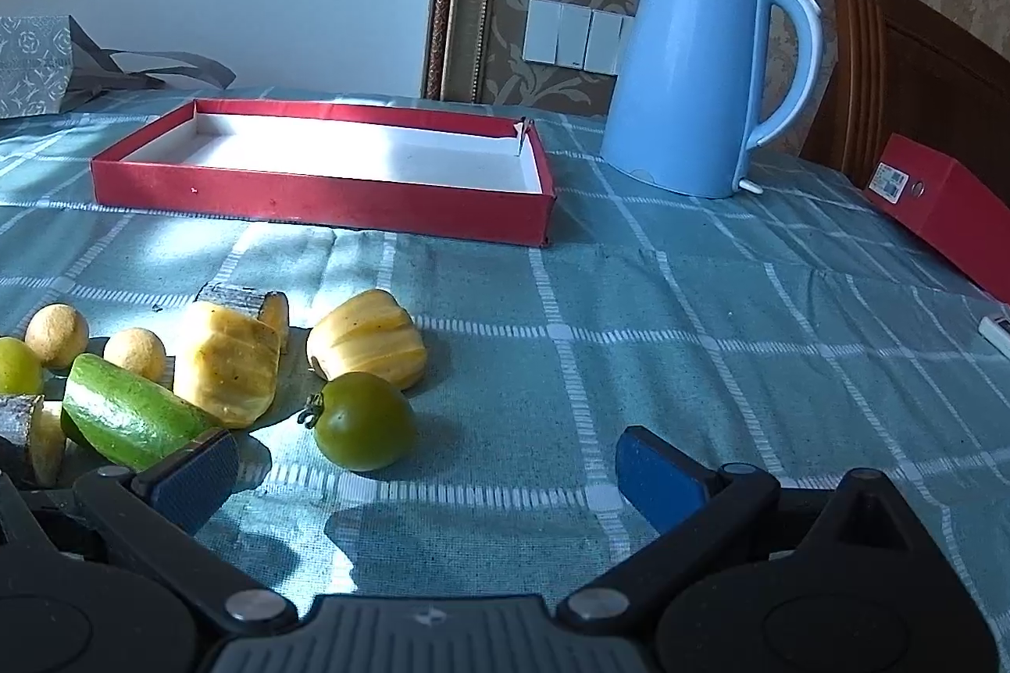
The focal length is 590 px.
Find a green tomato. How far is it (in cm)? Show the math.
Location: (364, 420)
Edge pixels: (331, 380), (390, 465)
Size in the image = √((390 - 331)² + (465 - 380)²) = 103 px
Real size ≈ 3.5 cm
Distance = focal length · real size / size in the image = 590 · 3.5 / 103 = 20.0 cm
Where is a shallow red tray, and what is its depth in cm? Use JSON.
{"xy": [317, 200], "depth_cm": 35.4}
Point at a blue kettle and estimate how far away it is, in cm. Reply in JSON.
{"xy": [700, 79], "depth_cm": 46.8}
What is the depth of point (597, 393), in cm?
25.2
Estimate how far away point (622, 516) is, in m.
0.19
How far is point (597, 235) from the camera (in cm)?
39.8
